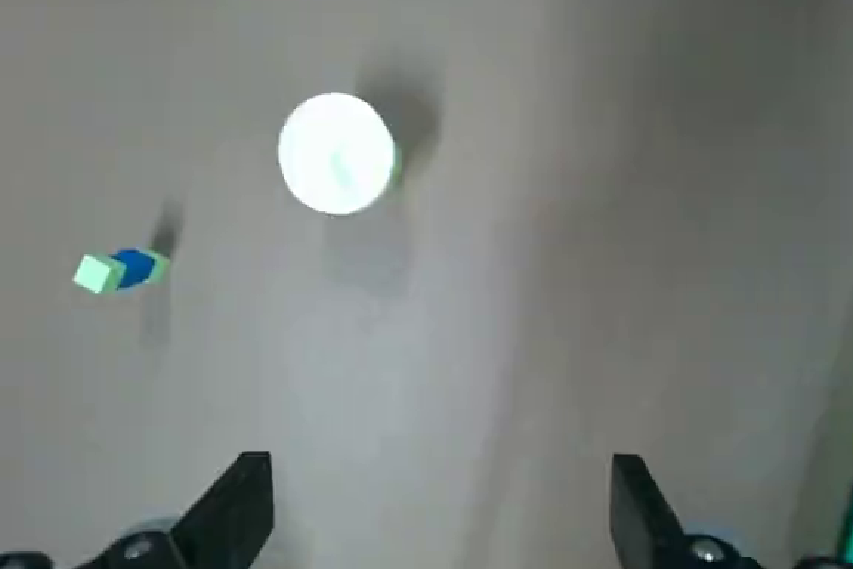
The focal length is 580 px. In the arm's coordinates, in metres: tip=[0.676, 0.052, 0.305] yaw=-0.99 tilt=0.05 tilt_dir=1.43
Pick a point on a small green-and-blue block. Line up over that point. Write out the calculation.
Small green-and-blue block: at (120, 272)
Where the gripper would land: (485, 302)
Offset right in the picture: about -0.264 m
Offset up in the picture: about 0.030 m
Picture right, in the arm's axes = (cos(yaw), sin(yaw)) = (cos(-0.99), sin(-0.99)) = (0.549, -0.836)
Picture up, in the arm's axes = (-sin(yaw), cos(yaw)) = (0.836, 0.549)
Move = offset right * picture right + offset up * picture up = -0.264 * (0.549, -0.836) + 0.030 * (0.836, 0.549) = (-0.120, 0.237) m
New position = tip + move = (0.676, 0.052) + (-0.120, 0.237) = (0.556, 0.289) m
Distance to move = sqrt((-0.120)^2 + 0.237^2) = 0.266 m
Lined up before the move (within 0.02 m)? 0.266 >= 0.02, so no
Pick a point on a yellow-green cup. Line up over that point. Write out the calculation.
Yellow-green cup: at (337, 154)
Where the gripper would land: (485, 302)
Offset right in the picture: about -0.090 m
Offset up in the picture: about 0.108 m
Picture right, in the arm's axes = (cos(yaw), sin(yaw)) = (cos(-0.99), sin(-0.99)) = (0.549, -0.836)
Picture up, in the arm's axes = (-sin(yaw), cos(yaw)) = (0.836, 0.549)
Move = offset right * picture right + offset up * picture up = -0.090 * (0.549, -0.836) + 0.108 * (0.836, 0.549) = (0.041, 0.135) m
New position = tip + move = (0.676, 0.052) + (0.041, 0.135) = (0.717, 0.187) m
Distance to move = sqrt(0.041^2 + 0.135^2) = 0.141 m
Lined up before the move (within 0.02 m)? 0.141 >= 0.02, so no
